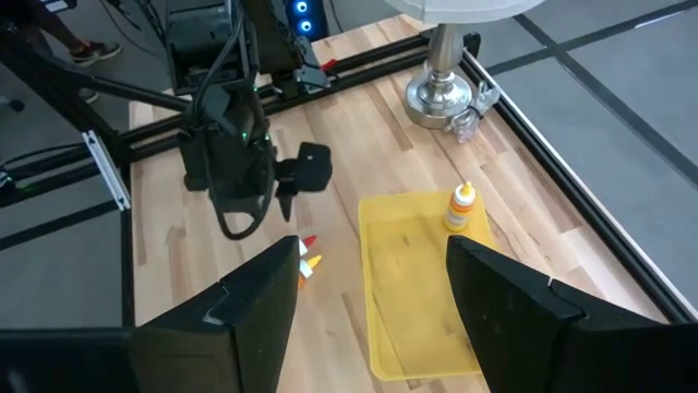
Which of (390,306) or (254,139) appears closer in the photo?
(254,139)

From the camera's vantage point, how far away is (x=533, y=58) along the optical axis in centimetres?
193.9

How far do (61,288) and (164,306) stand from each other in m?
1.353

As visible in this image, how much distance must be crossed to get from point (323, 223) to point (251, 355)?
1.787 feet

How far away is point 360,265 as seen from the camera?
0.561m

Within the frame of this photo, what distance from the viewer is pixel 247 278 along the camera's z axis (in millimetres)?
76

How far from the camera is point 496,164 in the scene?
62.9 centimetres

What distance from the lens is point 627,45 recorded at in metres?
1.916

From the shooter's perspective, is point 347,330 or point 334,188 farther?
point 334,188

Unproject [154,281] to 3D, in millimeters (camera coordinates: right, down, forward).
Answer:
(-320, 145, 583)

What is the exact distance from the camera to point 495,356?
0.083 metres

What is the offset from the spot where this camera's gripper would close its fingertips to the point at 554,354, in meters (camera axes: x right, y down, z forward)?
(0.027, 0.010, -0.046)

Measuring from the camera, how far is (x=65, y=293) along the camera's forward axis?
1.491 meters

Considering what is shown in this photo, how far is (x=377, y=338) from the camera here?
503 mm

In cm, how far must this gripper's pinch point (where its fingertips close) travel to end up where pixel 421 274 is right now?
45.9

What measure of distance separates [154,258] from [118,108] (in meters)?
1.141

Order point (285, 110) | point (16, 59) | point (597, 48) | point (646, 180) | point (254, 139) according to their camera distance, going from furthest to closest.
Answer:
point (597, 48) > point (646, 180) > point (285, 110) > point (16, 59) > point (254, 139)

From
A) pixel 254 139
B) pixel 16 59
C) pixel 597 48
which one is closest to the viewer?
pixel 254 139

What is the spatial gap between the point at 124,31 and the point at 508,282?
2.760 m

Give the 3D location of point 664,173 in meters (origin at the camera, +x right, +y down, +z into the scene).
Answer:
(1.373, -0.089, 1.507)

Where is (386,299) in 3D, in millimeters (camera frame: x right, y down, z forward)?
(60, 159, 530)

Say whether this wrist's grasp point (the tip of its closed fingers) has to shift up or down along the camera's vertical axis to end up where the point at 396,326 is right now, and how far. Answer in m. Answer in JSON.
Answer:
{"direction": "down", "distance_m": 0.173}

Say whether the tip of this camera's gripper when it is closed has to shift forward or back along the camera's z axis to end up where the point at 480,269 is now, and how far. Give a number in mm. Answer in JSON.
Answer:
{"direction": "back", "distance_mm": 21}

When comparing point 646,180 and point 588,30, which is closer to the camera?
point 646,180

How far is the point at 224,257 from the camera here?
1.944 feet

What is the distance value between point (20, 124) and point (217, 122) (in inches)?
101.37

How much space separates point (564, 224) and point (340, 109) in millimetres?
459
